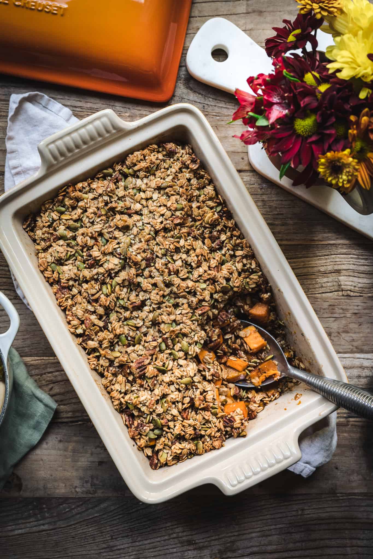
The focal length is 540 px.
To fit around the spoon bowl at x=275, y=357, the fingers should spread 0.06 m.
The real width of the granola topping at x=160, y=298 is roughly 0.22 m.
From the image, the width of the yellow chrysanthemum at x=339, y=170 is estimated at 0.04 m.
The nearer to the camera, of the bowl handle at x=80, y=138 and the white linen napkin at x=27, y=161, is the bowl handle.
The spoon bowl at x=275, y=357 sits 0.62 m from the camera.
